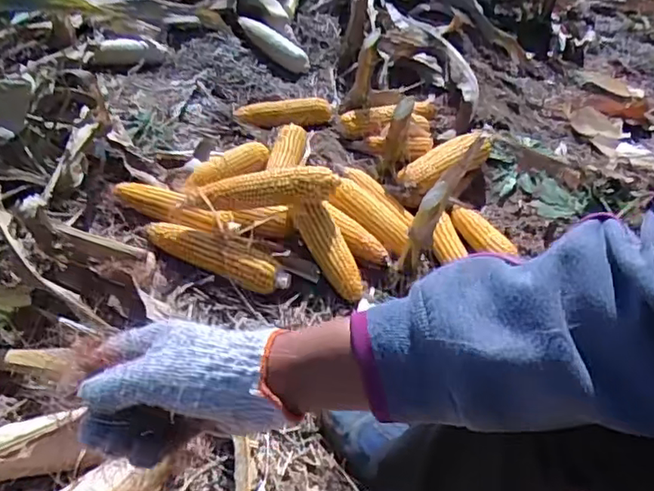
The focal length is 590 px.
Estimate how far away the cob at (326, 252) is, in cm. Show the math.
Edges: (302, 203), (357, 301)
Real size ≈ 17.8 cm
Size in pixels = √((357 - 302)² + (301 - 203)²) = 112 px
Depth = focal length × real size / size in pixels = 590 × 17.8 / 112 = 93.8 cm
